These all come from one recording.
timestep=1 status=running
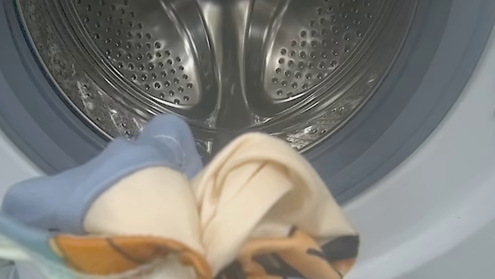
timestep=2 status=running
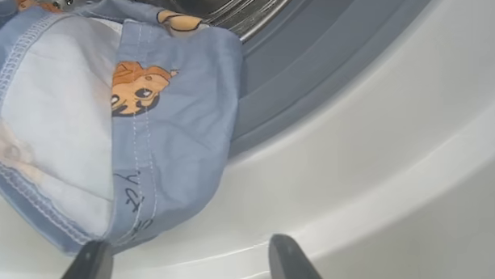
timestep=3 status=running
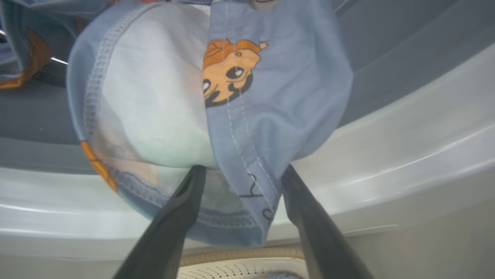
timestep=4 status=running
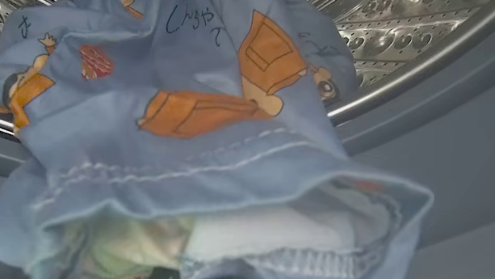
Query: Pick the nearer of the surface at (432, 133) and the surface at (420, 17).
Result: surface at (432, 133)
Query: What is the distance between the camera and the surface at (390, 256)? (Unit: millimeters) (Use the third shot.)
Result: 299
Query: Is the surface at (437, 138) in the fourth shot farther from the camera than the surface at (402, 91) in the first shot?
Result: no
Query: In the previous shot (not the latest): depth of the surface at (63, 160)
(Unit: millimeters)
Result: 96
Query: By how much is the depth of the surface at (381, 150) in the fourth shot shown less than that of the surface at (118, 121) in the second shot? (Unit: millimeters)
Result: 27
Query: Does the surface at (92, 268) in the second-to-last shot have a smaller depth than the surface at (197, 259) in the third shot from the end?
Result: no
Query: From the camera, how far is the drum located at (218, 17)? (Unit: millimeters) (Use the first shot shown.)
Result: 537
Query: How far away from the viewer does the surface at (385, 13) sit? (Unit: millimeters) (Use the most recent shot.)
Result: 386
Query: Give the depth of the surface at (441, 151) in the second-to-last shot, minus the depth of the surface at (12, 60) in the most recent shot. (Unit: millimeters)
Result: -68
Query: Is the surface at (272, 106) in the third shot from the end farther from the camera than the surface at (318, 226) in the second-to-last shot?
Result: yes
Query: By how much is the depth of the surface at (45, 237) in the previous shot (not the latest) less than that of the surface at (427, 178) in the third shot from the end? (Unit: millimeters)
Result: 72
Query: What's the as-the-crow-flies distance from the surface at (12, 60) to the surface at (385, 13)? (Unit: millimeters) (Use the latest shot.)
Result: 327
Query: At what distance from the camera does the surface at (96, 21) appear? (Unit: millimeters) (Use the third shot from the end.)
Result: 219
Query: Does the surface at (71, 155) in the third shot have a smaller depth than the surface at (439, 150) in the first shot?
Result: yes
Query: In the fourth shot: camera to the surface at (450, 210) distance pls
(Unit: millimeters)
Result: 107
